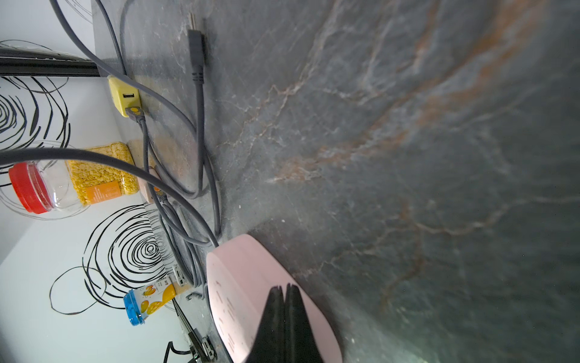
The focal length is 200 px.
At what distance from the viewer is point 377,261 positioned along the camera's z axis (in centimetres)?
7.5

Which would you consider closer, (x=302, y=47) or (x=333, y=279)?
(x=302, y=47)

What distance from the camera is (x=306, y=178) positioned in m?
0.091

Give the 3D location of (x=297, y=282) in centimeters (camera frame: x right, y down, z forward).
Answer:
(0.8, 5.5, 11.8)

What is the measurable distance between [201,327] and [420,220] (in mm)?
518

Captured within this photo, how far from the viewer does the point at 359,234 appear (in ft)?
0.255

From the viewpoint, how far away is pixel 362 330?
90 mm

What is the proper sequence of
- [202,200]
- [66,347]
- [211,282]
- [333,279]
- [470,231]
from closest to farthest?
[470,231]
[333,279]
[211,282]
[202,200]
[66,347]

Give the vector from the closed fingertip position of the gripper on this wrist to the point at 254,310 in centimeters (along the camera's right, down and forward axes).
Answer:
(-1.5, 0.9, 0.5)

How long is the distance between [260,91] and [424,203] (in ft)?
0.261

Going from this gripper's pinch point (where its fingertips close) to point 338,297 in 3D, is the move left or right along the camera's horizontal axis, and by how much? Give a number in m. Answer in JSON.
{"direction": "right", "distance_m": 0.025}

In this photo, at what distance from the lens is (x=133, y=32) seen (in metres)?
0.228

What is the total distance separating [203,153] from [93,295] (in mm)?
752

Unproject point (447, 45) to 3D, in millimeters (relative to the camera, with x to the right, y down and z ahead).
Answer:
(38, -29, 47)

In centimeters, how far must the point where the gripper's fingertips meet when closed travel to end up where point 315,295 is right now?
2.1

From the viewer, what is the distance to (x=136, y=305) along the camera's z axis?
540 mm

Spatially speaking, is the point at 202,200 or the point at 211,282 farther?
the point at 202,200

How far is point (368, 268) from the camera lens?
7.9 cm

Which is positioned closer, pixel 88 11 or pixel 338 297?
pixel 338 297

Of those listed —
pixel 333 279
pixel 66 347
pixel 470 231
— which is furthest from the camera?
pixel 66 347

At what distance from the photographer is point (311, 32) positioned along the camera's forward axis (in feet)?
0.231

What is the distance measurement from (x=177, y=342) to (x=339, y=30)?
978 millimetres

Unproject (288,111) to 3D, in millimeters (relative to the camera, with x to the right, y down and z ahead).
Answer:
(2, -28, 88)

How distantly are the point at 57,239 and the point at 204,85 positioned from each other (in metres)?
0.739

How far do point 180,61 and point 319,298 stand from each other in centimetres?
18.0

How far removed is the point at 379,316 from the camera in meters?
0.081

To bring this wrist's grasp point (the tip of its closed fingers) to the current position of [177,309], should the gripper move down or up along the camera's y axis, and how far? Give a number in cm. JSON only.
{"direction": "down", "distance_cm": 35.7}
